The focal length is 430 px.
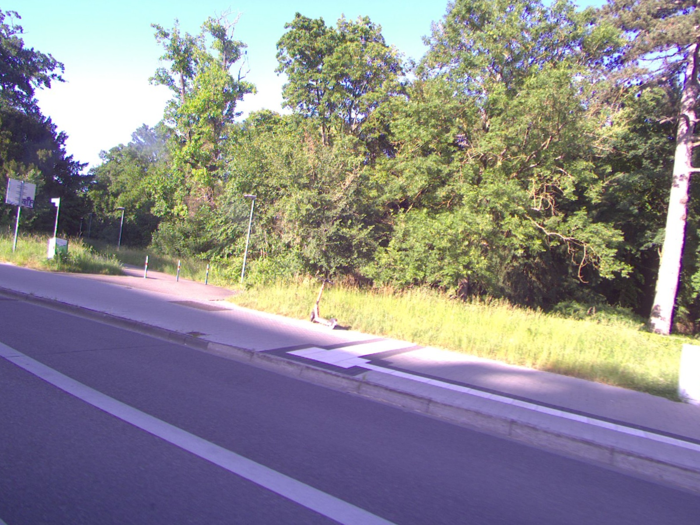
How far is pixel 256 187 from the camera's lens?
23582mm

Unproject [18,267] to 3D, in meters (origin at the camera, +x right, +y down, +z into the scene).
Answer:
(-12.66, 0.20, 16.17)

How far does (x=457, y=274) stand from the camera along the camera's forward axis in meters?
17.8

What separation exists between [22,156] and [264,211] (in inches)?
1095

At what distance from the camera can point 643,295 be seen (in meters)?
45.3

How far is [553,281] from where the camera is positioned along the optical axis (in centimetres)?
3141

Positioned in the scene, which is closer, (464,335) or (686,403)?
(686,403)

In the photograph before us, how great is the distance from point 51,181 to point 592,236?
42497 mm

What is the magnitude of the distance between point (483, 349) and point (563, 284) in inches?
972

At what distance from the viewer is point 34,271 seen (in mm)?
15919

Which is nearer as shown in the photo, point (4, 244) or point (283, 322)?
point (283, 322)

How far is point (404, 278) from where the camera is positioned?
1885 centimetres

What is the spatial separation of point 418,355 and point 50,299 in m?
8.60

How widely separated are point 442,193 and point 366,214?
5486mm

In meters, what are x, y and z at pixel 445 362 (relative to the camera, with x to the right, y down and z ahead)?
(1.83, 1.85, 8.29)

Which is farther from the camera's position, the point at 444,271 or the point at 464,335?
the point at 444,271

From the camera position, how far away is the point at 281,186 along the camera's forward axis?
76.5ft

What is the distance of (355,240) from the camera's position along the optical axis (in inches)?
769

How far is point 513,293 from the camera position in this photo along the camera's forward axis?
32.8 metres

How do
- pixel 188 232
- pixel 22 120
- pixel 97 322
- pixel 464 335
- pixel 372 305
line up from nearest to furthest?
pixel 97 322, pixel 464 335, pixel 372 305, pixel 188 232, pixel 22 120

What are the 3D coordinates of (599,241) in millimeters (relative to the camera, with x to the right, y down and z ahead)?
(10928, -873, 19263)

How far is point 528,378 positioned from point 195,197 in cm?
3997

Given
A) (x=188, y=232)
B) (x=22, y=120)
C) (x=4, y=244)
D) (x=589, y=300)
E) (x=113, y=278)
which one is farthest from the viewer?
(x=22, y=120)
